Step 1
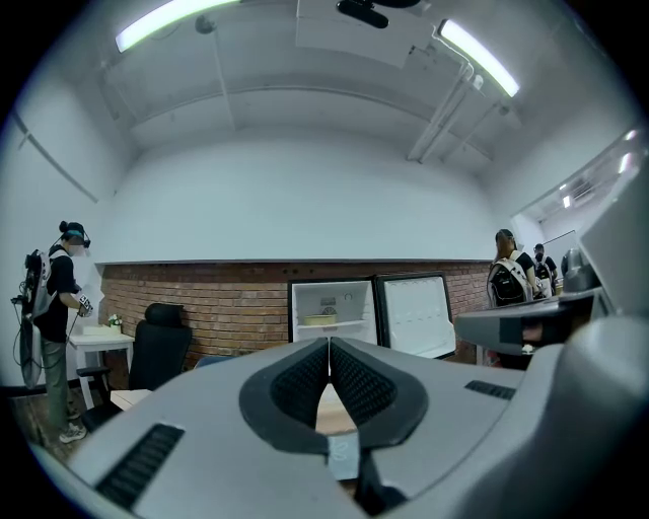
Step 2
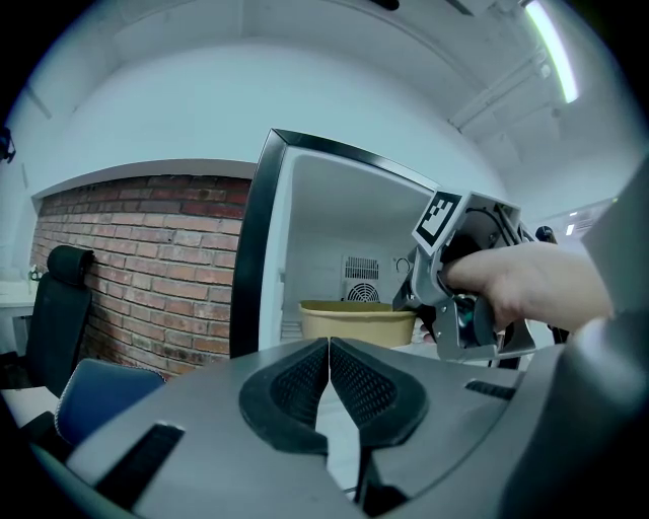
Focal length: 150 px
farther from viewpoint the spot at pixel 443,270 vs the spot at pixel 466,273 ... The spot at pixel 443,270.
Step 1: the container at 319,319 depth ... 0.73 m.
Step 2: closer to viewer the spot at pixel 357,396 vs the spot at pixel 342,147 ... The spot at pixel 357,396.
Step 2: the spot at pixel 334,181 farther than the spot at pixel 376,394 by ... 0.10 m.
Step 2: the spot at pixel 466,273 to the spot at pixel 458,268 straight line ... 0.01 m.
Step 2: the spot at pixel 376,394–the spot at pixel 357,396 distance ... 0.02 m.
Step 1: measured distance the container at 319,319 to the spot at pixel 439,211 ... 1.71 m.
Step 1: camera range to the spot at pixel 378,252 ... 1.16 m.
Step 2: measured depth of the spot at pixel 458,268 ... 0.11 m.
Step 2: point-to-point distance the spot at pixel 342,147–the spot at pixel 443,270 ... 0.16 m.
